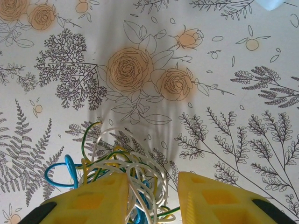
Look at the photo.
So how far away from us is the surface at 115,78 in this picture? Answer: 15.5 centimeters
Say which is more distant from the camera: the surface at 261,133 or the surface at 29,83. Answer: the surface at 29,83
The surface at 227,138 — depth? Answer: 13.4 centimeters
